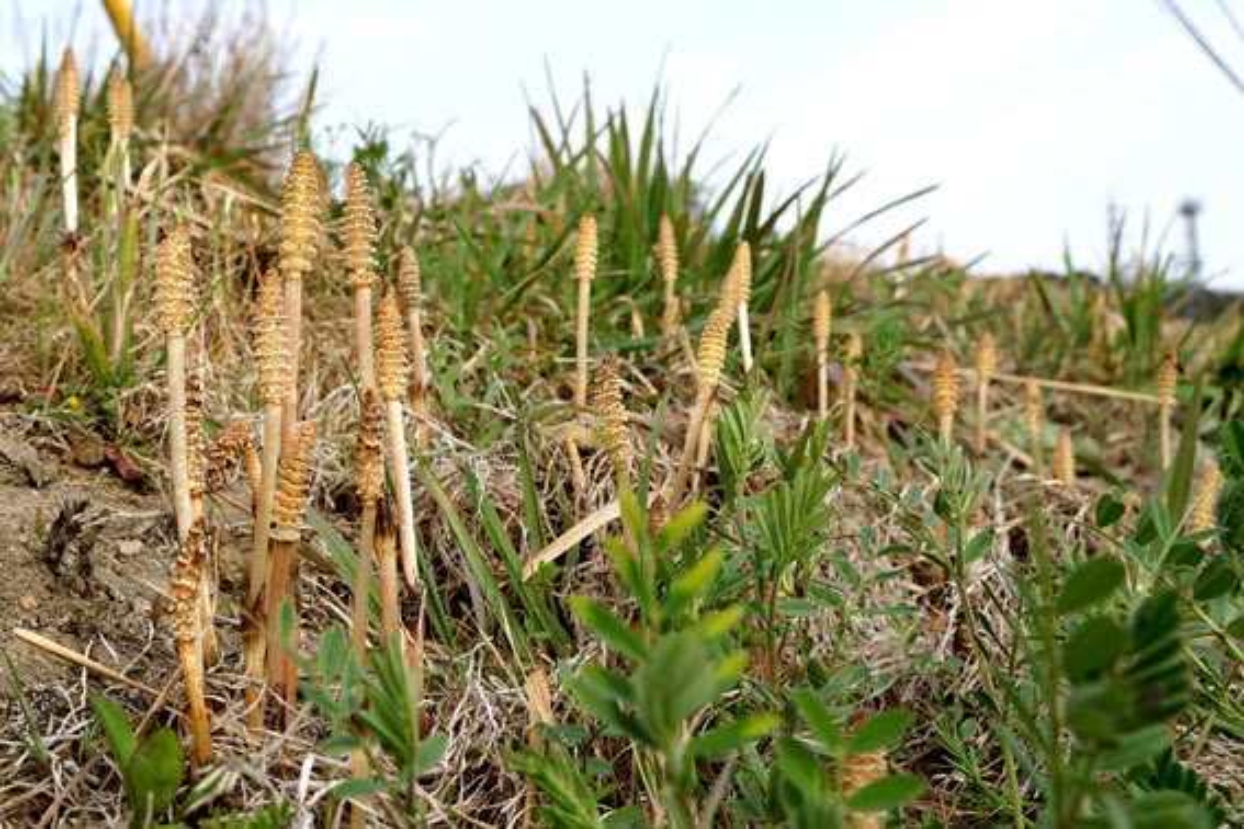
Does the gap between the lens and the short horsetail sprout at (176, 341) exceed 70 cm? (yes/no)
No
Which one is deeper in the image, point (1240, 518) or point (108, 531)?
point (108, 531)
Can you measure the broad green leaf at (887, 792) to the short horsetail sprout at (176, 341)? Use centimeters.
26.3
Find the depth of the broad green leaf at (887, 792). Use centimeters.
41.4
